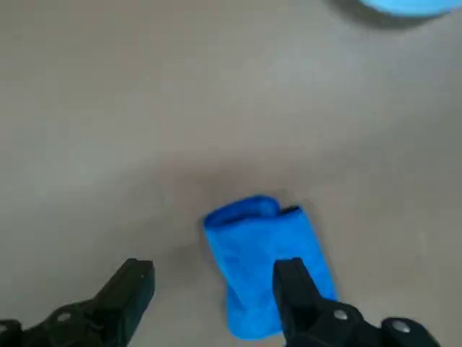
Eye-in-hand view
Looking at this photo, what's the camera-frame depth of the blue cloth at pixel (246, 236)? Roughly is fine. Somewhere near 276 millimetres.
